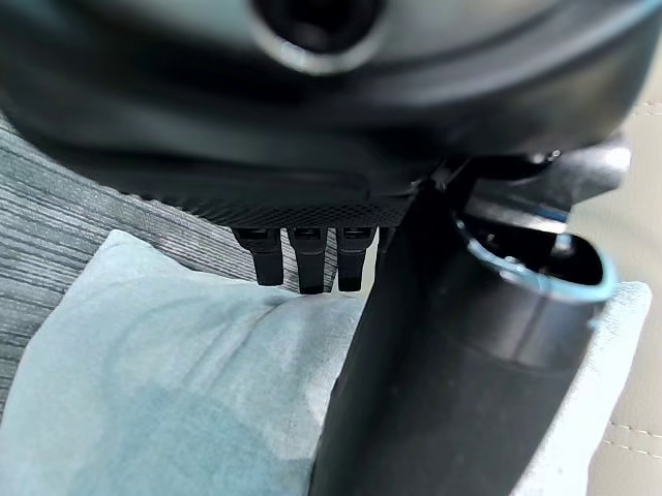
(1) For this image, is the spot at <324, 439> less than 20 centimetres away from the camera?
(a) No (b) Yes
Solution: b
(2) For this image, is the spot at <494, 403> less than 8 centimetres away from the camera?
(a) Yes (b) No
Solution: a
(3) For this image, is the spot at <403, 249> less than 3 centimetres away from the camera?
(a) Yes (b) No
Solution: b
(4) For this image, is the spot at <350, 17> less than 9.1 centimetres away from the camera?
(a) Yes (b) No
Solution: a
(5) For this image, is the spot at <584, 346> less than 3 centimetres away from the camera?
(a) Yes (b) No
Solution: b
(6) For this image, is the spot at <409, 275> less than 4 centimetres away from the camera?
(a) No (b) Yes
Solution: a
